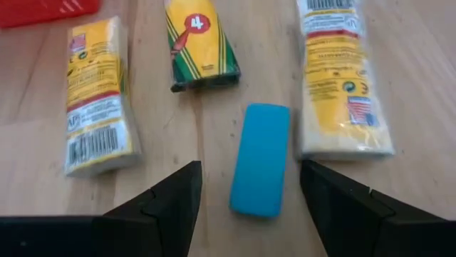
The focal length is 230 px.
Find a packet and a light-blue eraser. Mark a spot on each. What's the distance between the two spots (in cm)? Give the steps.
Packet: pixel (103, 149), depth: about 11.0 cm
Light-blue eraser: pixel (255, 199), depth: about 9.9 cm
Gap in the image plane: about 7.4 cm
Depth gap = 11.0 - 9.9 = 1.1 cm
Straight-line distance = sqrt(gap in the image plane^2 + depth gap^2) = sqrt(7.4^2 + 1.1^2) = 7.5 cm
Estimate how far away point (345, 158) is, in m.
0.105
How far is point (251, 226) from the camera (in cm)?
10.4
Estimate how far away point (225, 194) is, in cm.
11.1
